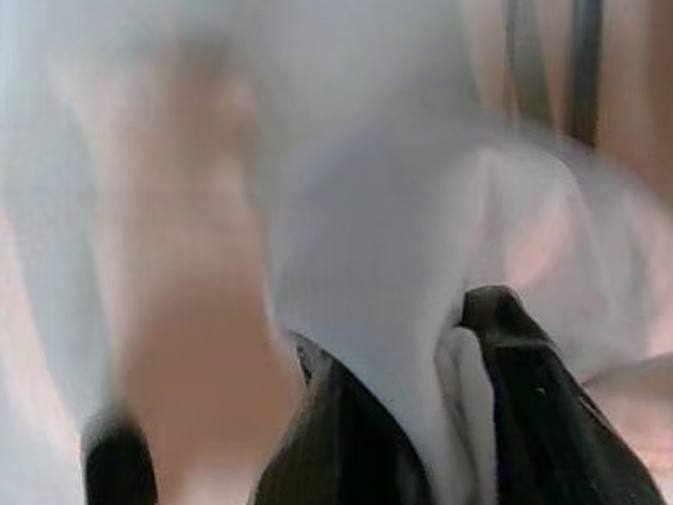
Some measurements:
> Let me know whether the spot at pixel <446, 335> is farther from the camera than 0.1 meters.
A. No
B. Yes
A
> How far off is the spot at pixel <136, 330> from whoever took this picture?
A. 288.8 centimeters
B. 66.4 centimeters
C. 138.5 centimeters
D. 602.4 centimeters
B
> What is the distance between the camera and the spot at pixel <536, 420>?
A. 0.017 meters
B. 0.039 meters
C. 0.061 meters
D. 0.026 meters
C
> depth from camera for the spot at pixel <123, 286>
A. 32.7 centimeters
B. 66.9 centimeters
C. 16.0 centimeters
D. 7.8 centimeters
B
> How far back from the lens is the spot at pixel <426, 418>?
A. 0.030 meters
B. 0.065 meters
B
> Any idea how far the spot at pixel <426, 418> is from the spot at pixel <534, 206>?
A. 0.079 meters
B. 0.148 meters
A
